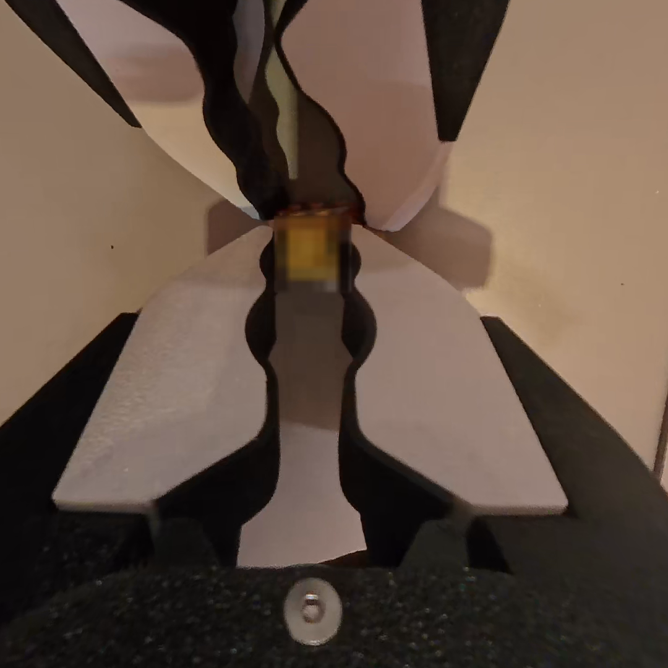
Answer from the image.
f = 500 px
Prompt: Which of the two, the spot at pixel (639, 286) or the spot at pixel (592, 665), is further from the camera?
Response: the spot at pixel (639, 286)

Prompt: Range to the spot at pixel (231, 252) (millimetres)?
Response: ~110mm

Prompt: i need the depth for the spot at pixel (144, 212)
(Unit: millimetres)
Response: ~175mm

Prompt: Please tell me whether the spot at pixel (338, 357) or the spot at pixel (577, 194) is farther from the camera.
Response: the spot at pixel (338, 357)

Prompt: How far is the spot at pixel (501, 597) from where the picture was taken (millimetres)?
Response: ~56mm

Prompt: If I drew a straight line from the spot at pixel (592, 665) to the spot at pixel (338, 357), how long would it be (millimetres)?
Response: ~136mm

